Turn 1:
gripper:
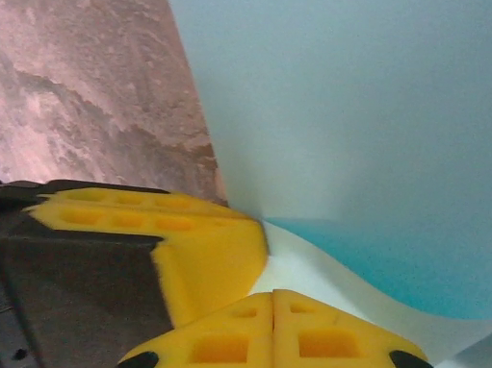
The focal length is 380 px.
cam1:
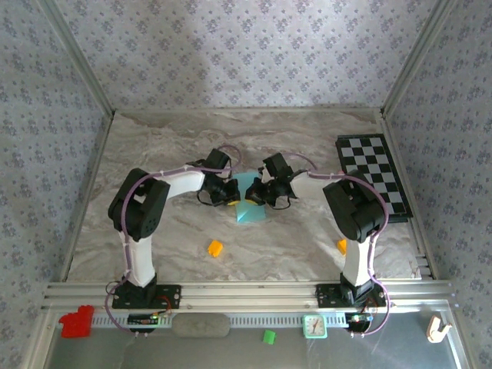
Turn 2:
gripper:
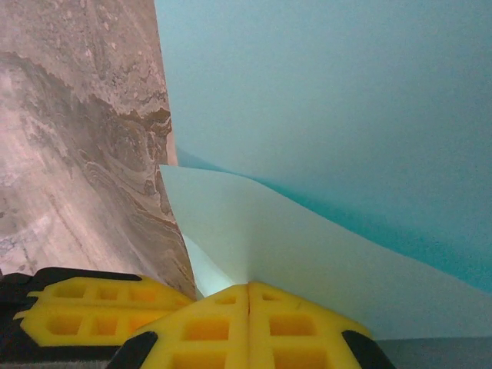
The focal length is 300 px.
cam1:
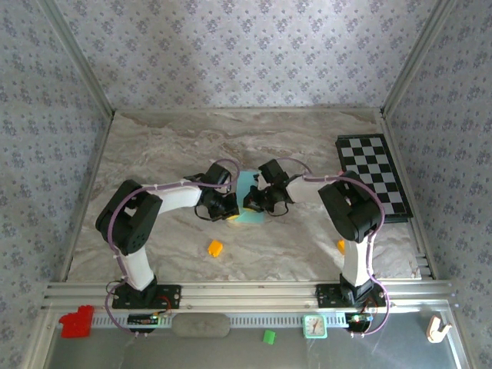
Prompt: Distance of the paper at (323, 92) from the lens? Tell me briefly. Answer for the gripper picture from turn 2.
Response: The camera is 58 mm from the paper at (323, 92).

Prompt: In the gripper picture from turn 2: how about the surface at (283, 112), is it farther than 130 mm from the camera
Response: no

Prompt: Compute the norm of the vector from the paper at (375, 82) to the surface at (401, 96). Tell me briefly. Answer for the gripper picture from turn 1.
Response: Around 6 mm.

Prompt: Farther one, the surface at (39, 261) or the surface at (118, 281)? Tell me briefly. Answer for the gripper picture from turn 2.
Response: That would be the surface at (39, 261).

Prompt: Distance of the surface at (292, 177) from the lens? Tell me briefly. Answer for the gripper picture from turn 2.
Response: 70 mm from the camera.

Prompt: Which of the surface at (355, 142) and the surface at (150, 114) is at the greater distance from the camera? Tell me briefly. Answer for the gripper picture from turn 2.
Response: That's the surface at (150, 114).

